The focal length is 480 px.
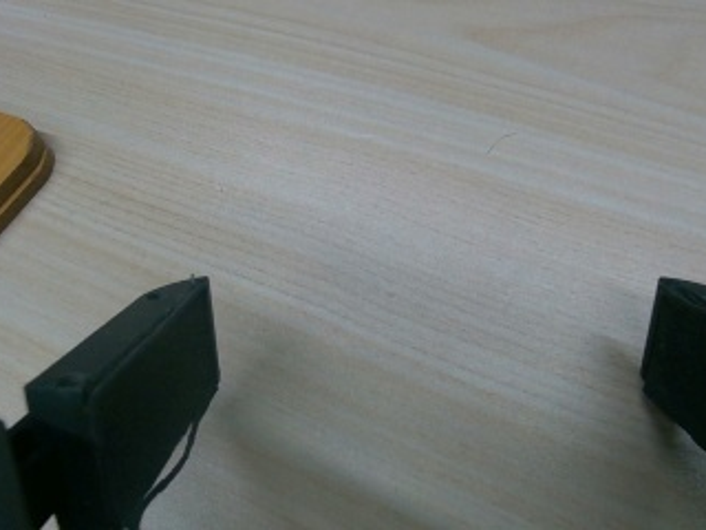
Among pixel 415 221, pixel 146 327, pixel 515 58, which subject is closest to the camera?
pixel 146 327

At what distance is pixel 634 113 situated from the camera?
0.129 m

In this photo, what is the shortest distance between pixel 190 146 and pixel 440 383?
0.097 metres

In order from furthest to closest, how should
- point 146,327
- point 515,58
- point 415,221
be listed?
point 515,58 → point 415,221 → point 146,327

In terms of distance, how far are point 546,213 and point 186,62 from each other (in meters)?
0.123

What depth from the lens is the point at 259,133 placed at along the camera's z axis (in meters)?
0.141

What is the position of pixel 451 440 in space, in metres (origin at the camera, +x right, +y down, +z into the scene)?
(0.020, 0.035, 0.095)

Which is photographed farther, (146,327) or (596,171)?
(596,171)

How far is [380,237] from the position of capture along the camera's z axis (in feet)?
0.393

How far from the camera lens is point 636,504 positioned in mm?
85

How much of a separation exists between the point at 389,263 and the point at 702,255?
2.91 inches

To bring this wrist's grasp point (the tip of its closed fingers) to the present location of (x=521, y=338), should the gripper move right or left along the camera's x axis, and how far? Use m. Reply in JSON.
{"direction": "right", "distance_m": 0.021}

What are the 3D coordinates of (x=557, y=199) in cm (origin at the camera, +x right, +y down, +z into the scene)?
(5.2, -1.7, 11.9)

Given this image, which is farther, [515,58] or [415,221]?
[515,58]

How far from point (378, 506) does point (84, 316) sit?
3.21 inches

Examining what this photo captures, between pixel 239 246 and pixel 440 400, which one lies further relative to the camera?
pixel 239 246

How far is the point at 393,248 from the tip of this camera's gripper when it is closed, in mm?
14

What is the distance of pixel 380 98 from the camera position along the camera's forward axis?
143 millimetres

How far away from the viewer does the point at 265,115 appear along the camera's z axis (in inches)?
5.68

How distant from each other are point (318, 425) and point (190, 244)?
0.057 m

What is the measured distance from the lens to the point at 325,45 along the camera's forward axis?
15.6 cm

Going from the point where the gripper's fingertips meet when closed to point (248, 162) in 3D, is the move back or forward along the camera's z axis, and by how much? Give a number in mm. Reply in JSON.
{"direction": "forward", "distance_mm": 25}

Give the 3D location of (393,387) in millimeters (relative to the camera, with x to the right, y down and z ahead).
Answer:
(9, 26, 102)

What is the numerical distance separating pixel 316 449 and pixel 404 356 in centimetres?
2.6

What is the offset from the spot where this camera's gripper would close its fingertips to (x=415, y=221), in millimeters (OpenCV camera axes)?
(0, -17, 9)

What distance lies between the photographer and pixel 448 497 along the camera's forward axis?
90mm

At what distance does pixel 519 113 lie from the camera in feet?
0.438
